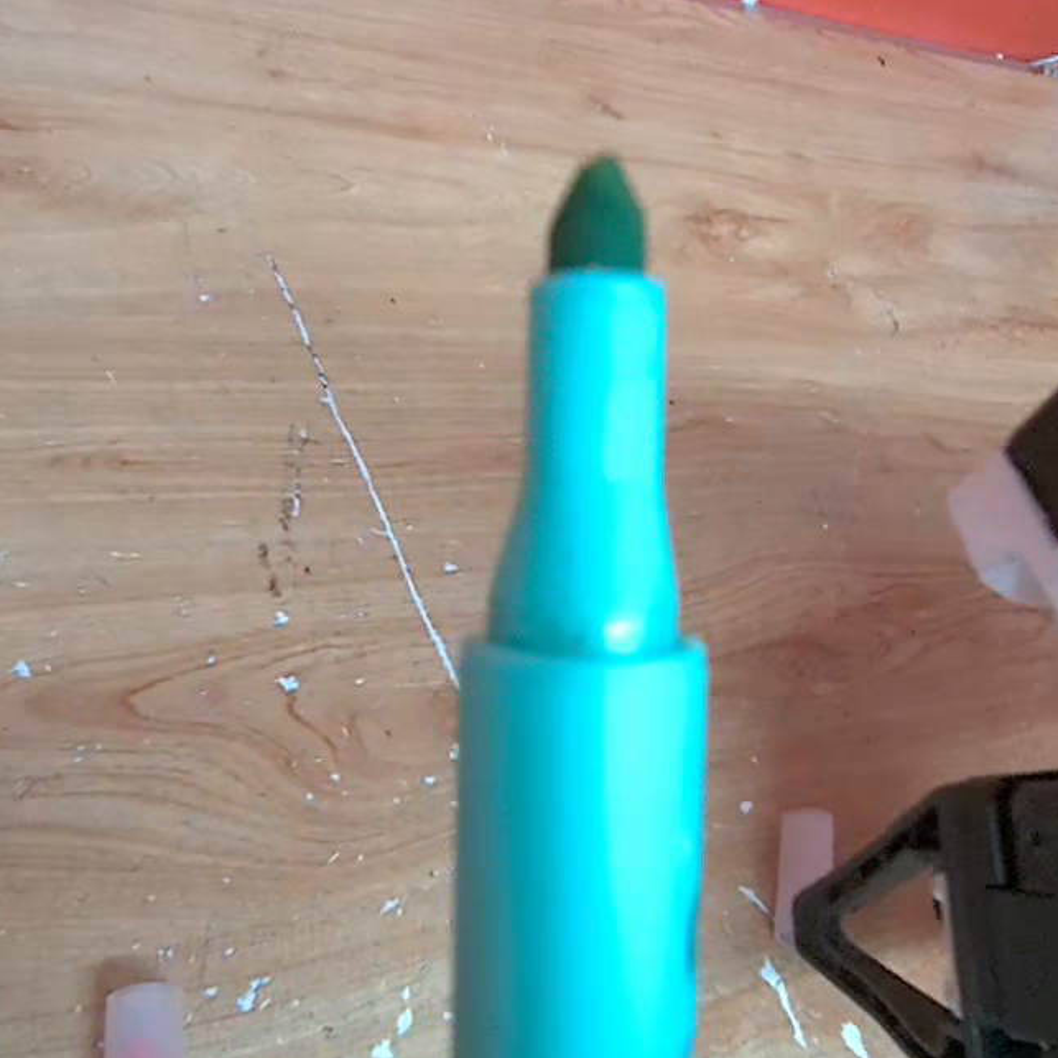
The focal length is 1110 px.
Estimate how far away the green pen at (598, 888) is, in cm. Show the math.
Actual span ≈ 1.5 cm
Edge pixels: (456, 886), (700, 891)
Span in pixels = sqrt((700 - 456)^2 + (891 - 886)^2) = 244 px
Distance = focal length * actual span / span in pixels = 1110 * 1.5 / 244 = 6.8 cm
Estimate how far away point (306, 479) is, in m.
0.329
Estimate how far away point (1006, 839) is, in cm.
22.0
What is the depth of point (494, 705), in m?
0.067
